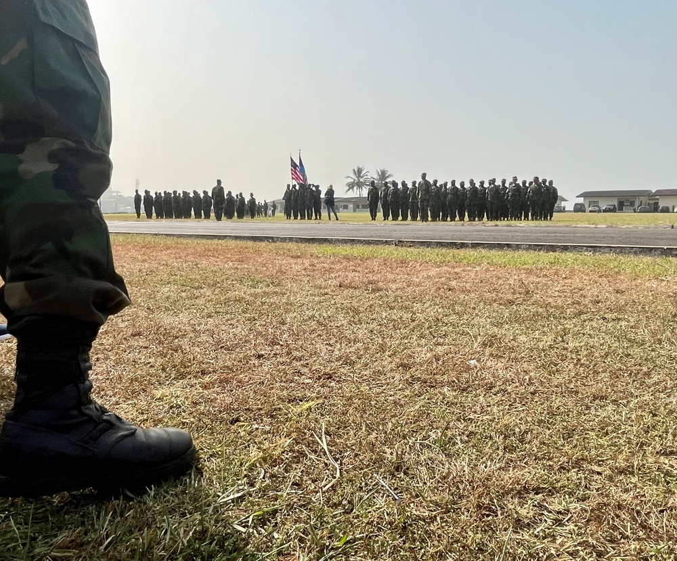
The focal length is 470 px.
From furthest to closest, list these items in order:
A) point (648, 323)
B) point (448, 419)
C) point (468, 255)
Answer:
point (468, 255) → point (648, 323) → point (448, 419)

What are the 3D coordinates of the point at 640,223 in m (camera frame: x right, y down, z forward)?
(8.75, -1.65, 13.68)

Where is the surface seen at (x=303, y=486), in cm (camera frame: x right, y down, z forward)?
(-8, 46, 106)

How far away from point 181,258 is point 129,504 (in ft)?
16.3

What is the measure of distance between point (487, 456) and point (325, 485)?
409mm

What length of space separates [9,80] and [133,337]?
1.43 meters

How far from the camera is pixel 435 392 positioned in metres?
1.54

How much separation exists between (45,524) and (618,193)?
90.9 m

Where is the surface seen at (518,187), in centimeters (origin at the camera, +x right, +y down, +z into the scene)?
(769, -397, 2016)

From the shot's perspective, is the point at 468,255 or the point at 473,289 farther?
the point at 468,255

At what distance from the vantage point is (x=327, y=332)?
2.25 metres

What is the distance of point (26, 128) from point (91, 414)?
632mm

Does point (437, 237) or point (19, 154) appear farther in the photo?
point (437, 237)

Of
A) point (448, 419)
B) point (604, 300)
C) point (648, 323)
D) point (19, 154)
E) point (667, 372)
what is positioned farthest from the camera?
point (604, 300)

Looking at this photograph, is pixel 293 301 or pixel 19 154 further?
pixel 293 301

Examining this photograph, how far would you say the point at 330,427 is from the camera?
1.32 metres

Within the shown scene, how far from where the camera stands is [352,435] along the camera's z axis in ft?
4.18

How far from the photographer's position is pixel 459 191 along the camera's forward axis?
21156 millimetres

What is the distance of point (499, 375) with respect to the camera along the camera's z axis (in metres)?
1.68

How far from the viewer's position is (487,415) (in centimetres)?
137

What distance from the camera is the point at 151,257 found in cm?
580

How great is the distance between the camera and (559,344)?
2.04 meters

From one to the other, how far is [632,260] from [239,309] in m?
4.18
